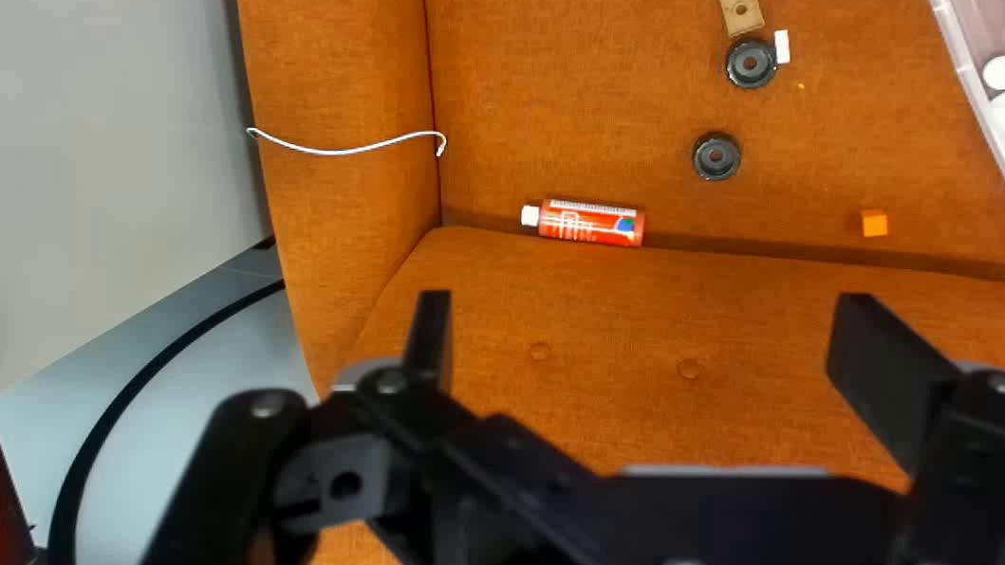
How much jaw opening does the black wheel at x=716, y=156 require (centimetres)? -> About 6.1 centimetres, judging by the image.
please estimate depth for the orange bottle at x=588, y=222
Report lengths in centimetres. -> Approximately 95.8 centimetres.
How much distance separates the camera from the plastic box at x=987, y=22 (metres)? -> Its depth is about 0.788 metres.
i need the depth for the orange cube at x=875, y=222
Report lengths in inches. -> The orange cube at x=875, y=222 sits about 34.9 inches away.
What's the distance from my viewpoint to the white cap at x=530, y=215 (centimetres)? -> About 98.8 centimetres from the camera.
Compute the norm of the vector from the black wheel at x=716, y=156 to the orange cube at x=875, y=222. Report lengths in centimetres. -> Around 21.5 centimetres.
